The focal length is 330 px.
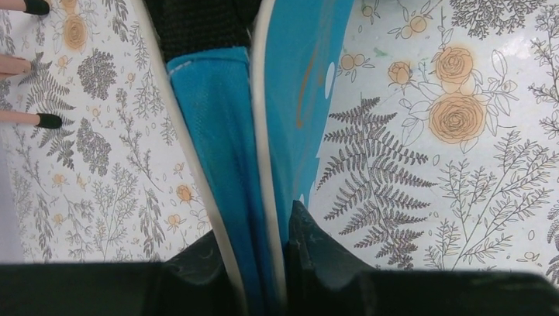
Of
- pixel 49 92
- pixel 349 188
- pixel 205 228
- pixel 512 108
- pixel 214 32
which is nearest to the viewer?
pixel 214 32

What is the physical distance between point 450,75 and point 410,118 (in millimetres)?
44

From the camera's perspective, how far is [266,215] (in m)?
0.077

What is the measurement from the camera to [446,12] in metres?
0.257

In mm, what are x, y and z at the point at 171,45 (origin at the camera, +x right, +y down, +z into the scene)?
(-22, -23, 67)

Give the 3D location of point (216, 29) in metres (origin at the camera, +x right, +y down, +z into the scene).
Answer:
(-0.013, -0.026, 0.068)

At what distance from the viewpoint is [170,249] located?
389mm

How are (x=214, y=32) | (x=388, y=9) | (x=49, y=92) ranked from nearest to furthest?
(x=214, y=32) → (x=388, y=9) → (x=49, y=92)

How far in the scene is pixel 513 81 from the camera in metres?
0.246

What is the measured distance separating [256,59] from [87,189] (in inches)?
17.25

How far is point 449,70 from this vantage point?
0.855ft

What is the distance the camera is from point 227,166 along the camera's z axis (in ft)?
0.238

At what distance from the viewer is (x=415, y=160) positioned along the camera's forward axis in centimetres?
27.9

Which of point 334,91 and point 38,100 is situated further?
point 38,100

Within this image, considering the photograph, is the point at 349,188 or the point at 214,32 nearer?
the point at 214,32

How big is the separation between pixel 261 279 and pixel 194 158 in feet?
0.108

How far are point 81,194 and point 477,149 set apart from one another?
45.4cm

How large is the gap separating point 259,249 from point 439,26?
0.836 feet

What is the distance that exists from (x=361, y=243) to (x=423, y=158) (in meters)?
0.094

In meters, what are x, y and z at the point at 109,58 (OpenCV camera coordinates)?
(-0.197, -0.116, 0.385)

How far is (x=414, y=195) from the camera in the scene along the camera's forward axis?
0.282m

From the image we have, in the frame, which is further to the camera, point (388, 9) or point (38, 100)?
point (38, 100)

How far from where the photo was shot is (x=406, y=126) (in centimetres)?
27.8
